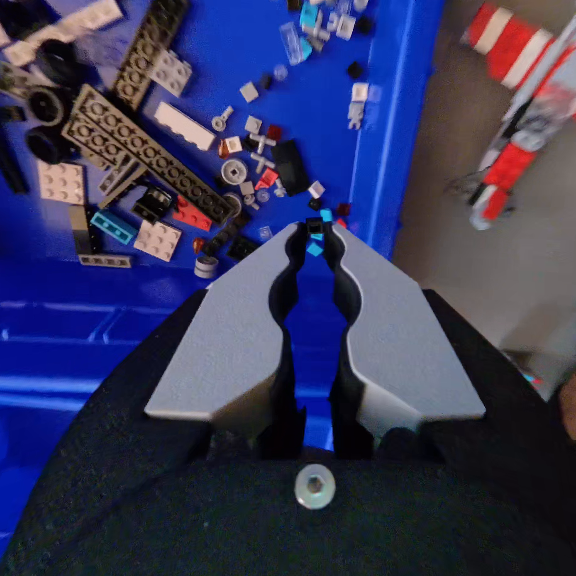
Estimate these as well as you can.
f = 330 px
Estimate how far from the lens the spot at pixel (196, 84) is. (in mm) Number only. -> 184
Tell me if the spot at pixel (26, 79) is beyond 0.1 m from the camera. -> yes
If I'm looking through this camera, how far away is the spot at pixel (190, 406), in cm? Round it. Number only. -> 7
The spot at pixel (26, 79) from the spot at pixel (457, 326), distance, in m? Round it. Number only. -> 0.24
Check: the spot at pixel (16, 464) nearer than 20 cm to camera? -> no
